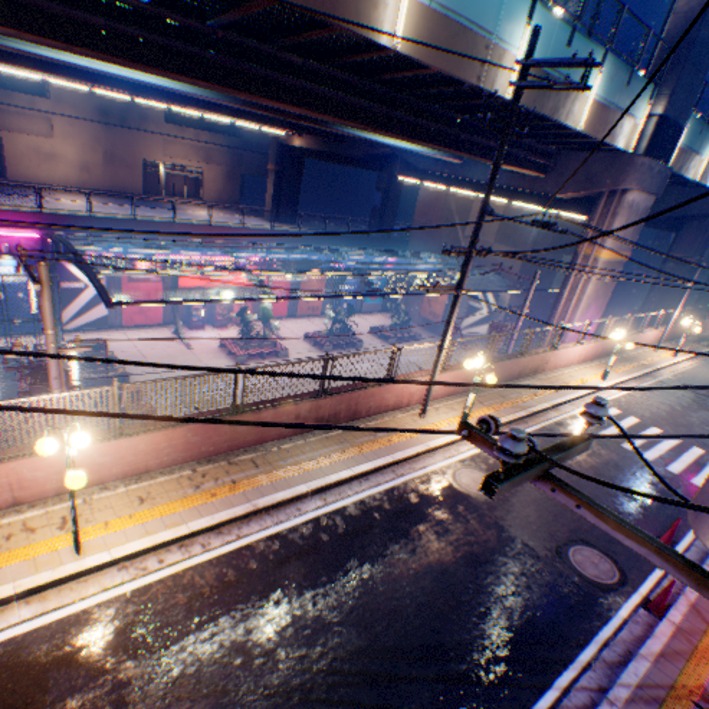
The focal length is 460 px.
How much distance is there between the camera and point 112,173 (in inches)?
1794

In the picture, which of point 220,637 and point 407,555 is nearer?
point 220,637

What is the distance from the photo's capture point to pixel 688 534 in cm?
1175

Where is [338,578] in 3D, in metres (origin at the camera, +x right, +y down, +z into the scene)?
(-0.30, 4.22, 8.26)

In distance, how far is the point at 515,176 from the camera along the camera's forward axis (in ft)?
84.9

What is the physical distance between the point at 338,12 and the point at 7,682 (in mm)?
13724

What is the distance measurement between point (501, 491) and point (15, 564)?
8.29m

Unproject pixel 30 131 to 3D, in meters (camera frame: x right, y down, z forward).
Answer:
(-27.89, -18.94, 40.75)

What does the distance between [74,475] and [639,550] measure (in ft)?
22.9

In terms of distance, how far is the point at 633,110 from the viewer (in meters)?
20.8

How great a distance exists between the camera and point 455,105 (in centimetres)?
1756

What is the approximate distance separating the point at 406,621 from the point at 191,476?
533cm

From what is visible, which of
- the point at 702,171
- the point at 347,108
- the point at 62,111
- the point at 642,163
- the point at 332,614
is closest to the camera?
the point at 332,614

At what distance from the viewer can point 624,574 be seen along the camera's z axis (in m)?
9.88

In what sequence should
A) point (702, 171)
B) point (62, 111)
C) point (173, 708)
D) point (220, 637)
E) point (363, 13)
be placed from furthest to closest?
1. point (62, 111)
2. point (702, 171)
3. point (363, 13)
4. point (220, 637)
5. point (173, 708)

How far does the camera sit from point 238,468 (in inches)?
408

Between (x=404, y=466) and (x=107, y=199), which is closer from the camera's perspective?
(x=404, y=466)

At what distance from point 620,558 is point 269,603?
318 inches

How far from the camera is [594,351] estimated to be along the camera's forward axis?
2353cm

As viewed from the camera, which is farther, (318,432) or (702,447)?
(702,447)

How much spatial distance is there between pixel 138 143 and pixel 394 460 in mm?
46728

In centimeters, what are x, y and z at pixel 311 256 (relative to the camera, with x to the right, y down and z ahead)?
(-283, -615, 3029)

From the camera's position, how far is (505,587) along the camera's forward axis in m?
8.86
